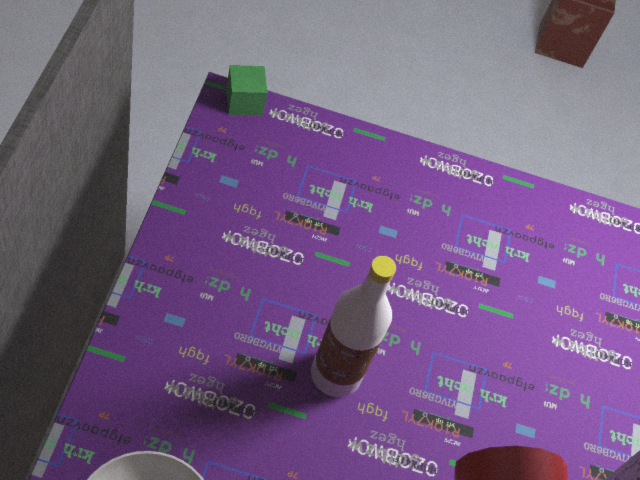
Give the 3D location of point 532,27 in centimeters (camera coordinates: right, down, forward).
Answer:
(63.1, -63.1, 299.6)

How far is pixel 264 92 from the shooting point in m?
1.66

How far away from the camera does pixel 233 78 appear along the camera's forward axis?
1.67 meters

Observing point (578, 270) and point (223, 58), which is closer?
point (578, 270)

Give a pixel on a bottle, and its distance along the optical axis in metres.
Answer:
(354, 332), 1.297 metres

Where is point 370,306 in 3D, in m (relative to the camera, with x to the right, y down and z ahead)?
(0.064, 0.084, 1.272)

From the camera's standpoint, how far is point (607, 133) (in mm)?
2814

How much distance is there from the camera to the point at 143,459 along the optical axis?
131.2 centimetres

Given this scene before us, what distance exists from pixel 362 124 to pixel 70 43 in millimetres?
542

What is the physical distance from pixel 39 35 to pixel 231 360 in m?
1.50

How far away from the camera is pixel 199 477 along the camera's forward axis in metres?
1.30

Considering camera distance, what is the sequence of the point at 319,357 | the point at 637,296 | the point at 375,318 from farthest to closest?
the point at 637,296
the point at 319,357
the point at 375,318

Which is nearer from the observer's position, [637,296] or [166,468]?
[166,468]

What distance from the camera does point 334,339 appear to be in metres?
1.34

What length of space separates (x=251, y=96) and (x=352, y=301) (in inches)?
20.45

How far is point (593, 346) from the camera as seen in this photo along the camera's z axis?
5.182 feet

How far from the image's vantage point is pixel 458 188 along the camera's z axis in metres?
1.70

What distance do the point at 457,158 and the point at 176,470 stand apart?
2.440ft
